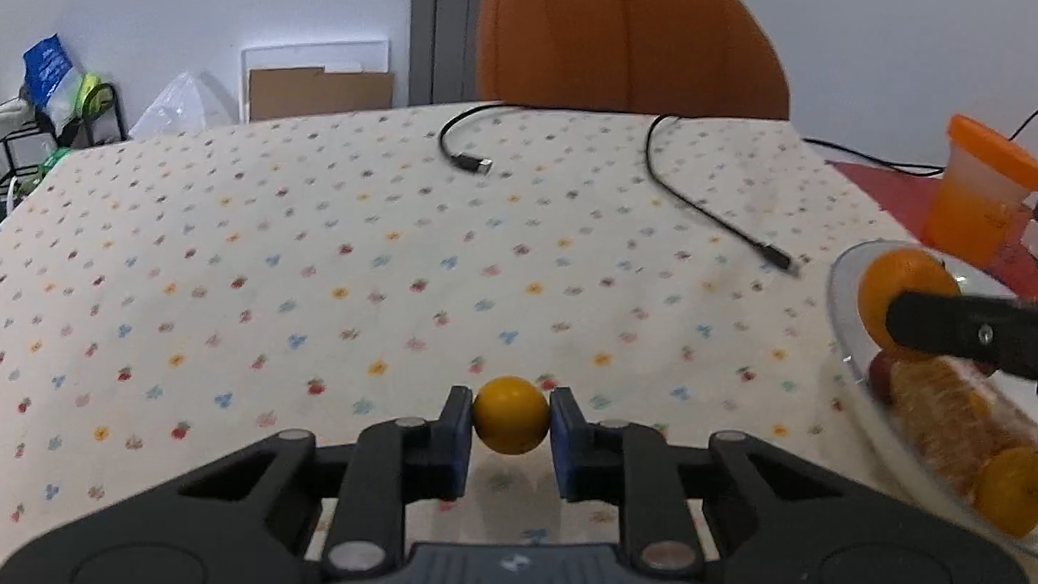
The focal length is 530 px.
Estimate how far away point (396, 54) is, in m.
1.48
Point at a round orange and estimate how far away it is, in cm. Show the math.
Position in the image: (510, 408)
Edges: (507, 376), (514, 454)
Size in the image = √((514 - 507)² + (454 - 376)²) = 78 px
Physical size ≈ 2.1 cm
Distance from the camera = focal length × physical size / size in the image = 530 × 2.1 / 78 = 14.3 cm
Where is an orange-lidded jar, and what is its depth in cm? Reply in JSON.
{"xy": [967, 188], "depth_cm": 30.8}
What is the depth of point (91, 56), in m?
1.21
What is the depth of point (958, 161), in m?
0.31
